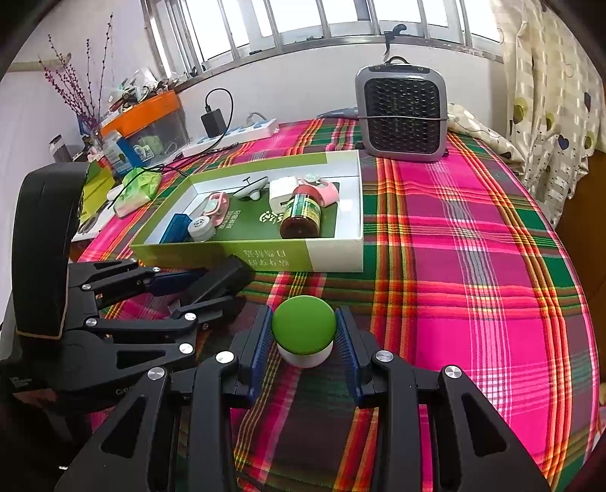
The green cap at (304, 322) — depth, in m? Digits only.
0.114
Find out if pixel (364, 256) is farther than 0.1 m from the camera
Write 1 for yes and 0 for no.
1
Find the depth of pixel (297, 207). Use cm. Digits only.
18.6
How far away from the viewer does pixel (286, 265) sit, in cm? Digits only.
17.7
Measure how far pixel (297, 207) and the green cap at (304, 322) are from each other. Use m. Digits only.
0.101
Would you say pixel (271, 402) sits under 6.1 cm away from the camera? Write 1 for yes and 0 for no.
0
